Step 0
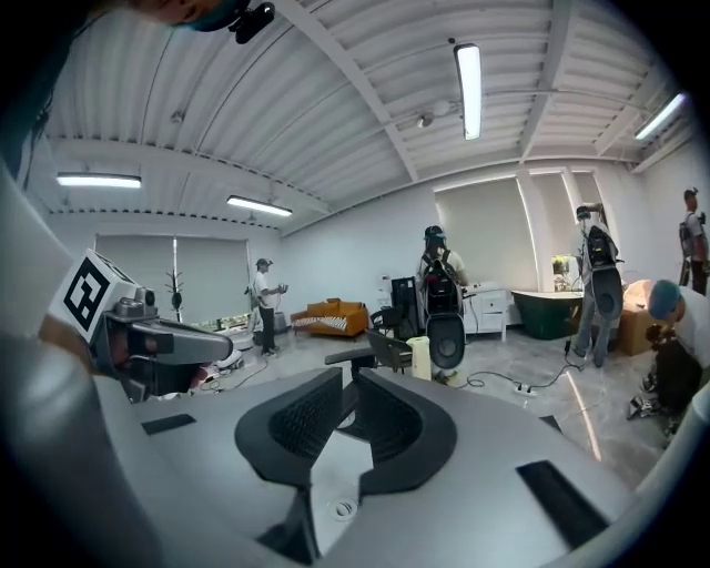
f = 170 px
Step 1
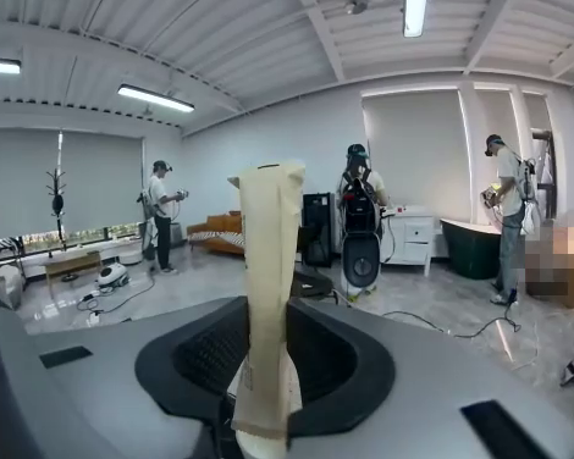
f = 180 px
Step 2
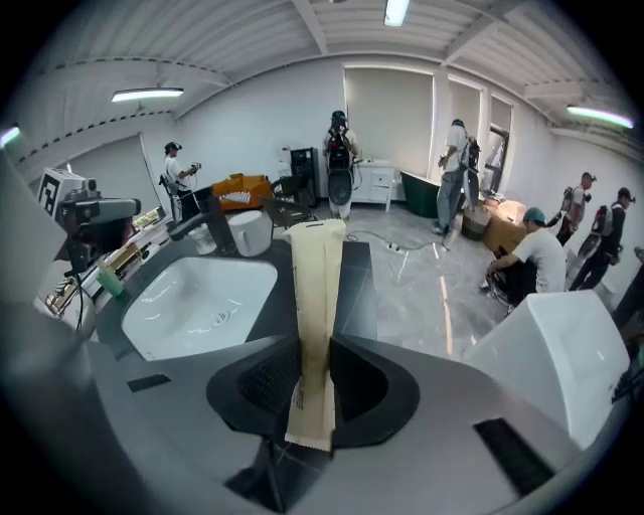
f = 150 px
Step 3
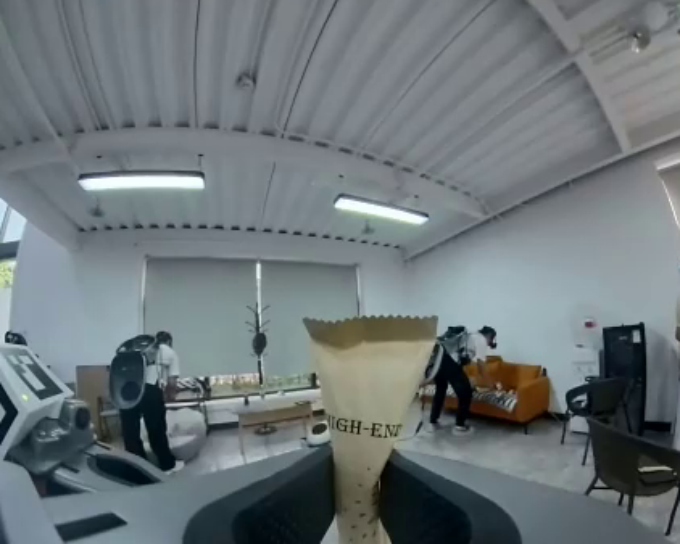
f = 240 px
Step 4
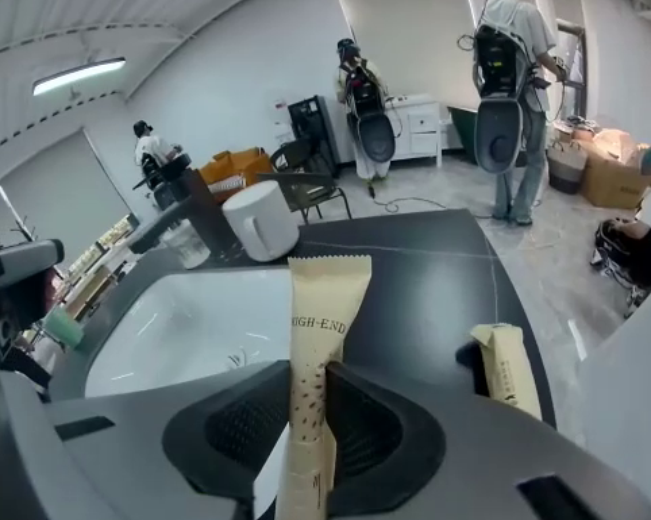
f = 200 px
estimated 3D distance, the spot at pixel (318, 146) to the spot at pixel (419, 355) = 2.7 m
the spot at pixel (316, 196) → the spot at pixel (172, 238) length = 1.1 m
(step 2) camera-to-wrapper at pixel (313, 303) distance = 0.1 m
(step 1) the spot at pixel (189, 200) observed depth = 4.0 m
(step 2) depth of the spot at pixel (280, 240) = 0.4 m
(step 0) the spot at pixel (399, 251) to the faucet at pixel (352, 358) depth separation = 2.6 m
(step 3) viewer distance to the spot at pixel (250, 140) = 2.0 m
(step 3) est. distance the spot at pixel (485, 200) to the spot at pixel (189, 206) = 3.8 m
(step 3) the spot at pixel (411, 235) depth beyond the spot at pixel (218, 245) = 0.6 m
